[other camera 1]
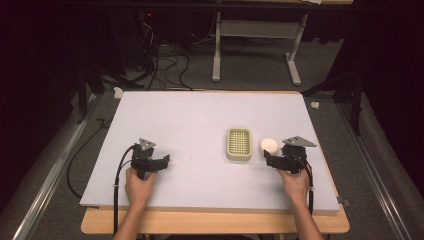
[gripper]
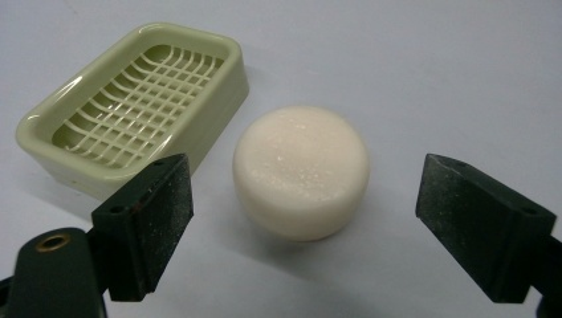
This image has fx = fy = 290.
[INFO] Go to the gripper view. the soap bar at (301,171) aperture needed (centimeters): 6.1
